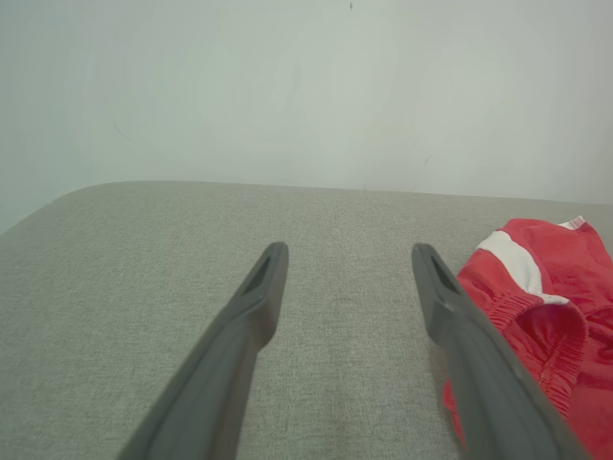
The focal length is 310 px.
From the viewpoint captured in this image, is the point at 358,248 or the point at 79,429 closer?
the point at 79,429

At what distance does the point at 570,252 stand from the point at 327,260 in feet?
0.672

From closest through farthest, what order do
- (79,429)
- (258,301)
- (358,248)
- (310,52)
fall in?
(258,301) < (79,429) < (358,248) < (310,52)

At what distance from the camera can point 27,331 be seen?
0.229m

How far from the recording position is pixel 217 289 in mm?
257

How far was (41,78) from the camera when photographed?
54.3 cm

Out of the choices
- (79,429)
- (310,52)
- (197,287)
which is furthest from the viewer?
(310,52)

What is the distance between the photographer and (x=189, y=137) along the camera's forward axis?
23.11 inches

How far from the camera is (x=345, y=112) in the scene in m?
0.556

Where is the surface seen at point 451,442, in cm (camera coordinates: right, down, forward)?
(8.1, 11.9, 16.6)

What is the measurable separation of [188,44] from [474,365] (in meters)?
0.601

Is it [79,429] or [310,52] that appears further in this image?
[310,52]

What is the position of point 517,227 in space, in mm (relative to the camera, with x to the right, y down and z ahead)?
(197, -2, 271)

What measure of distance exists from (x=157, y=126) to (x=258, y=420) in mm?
552

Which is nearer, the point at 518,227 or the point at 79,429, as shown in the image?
the point at 79,429

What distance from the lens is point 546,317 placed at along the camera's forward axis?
0.190 metres

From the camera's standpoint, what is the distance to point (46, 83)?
0.547 m

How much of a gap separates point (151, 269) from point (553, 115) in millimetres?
714

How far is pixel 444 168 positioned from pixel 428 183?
0.042 metres

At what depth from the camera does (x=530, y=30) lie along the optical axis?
475mm

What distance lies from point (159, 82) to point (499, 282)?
1.924 ft

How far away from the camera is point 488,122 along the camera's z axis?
558mm

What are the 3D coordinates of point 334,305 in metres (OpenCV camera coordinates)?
(0.022, 0.058, 0.241)
